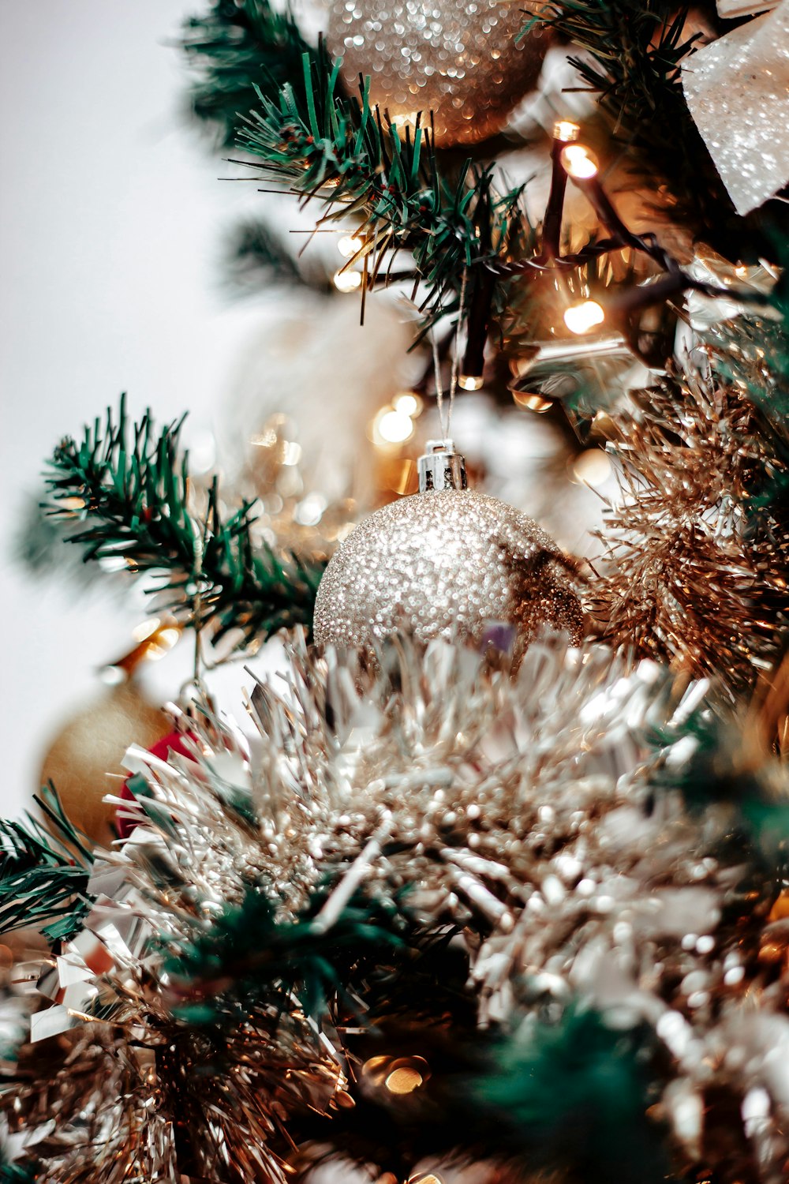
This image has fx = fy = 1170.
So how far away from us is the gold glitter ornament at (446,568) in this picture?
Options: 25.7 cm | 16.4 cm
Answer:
25.7 cm
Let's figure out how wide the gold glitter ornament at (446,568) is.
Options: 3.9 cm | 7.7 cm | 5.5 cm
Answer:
5.5 cm
